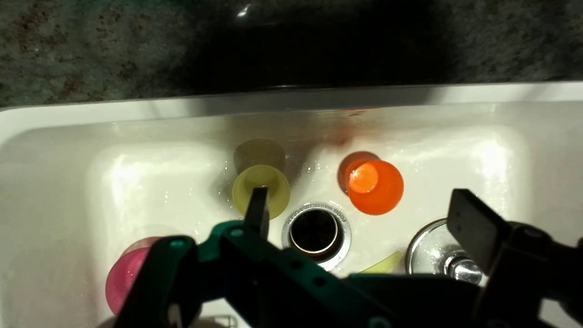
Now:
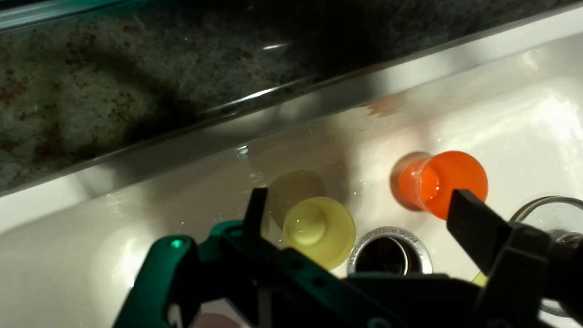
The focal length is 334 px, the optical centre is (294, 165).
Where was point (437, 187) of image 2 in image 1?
[373, 185]
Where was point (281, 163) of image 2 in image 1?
[255, 130]
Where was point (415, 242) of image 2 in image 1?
[344, 221]
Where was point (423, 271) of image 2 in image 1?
[343, 245]
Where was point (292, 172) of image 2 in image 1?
[262, 140]
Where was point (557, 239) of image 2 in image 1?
[452, 251]
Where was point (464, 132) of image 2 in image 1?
[411, 147]
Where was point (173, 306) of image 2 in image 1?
on the gripper
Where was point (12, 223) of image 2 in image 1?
[40, 126]
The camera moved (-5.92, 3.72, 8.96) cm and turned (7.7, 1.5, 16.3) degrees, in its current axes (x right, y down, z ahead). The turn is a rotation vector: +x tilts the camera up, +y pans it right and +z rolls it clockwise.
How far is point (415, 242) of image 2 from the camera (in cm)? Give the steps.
Same point in image 1: (344, 221)
Lens distortion: small
Without the rotation = (344, 221) rotated by (-7.7, -1.5, -16.3) degrees = (357, 252)
Parallax in x = 357 - 415 = -58 px
Pixels from centre = 357 - 294 = 63 px
Depth = (focal length * move right - pixels from centre * move ahead) / parallax = (334 * (-5.92) - 63 * 8.96) / (-58) = (-1977.28 - 564.48) / (-58) = -2541.76 / (-58) = 43.8 cm
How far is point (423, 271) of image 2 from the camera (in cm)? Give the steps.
Same point in image 1: (343, 245)
Lens distortion: small
Without the rotation = (343, 245) rotated by (-7.7, -1.5, -16.3) degrees = (364, 277)
Parallax in x = 364 - 423 = -59 px
Pixels from centre = 364 - 294 = 70 px
Depth = (focal length * move right - pixels from centre * move ahead) / parallax = (334 * (-5.92) - 70 * 8.96) / (-59) = (-1977.28 - 627.2) / (-59) = -2604.48 / (-59) = 44.1 cm
